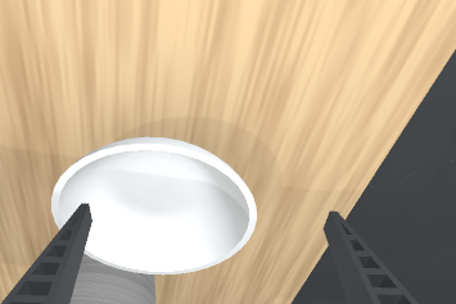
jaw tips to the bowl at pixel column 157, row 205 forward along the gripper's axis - 1.2 centimeters.
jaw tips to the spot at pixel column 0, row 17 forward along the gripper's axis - 1.2 centimeters.
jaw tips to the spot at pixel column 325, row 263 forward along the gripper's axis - 2.2 centimeters.
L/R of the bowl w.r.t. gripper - Left.
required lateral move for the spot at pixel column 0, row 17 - Left.
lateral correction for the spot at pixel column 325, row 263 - Right.
